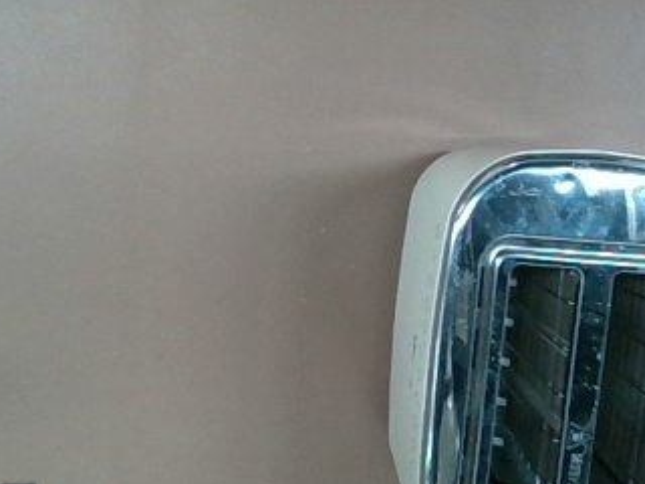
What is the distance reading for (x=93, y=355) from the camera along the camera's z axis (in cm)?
57.2

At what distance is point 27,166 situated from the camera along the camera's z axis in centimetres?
55.3

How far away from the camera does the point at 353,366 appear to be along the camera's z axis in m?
0.577

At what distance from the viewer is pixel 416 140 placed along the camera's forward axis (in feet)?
1.823

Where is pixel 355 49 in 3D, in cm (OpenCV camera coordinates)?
(2.3, -13.6, 54.6)

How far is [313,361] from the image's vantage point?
0.576m

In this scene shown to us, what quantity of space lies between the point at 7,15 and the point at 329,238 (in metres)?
0.275

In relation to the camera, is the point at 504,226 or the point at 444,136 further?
the point at 444,136

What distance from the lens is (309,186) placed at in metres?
0.559

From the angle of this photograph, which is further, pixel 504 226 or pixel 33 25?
pixel 33 25

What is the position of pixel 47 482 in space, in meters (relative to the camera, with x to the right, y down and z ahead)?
(-0.205, 0.179, 0.584)

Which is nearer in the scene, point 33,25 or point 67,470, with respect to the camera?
point 33,25

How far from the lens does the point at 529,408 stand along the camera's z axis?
442 millimetres

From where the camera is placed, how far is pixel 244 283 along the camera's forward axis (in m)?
0.567

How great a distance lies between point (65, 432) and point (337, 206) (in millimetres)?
261

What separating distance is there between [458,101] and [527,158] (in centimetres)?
17.8

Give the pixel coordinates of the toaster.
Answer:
(577, 374)

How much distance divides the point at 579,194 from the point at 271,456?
1.052 ft
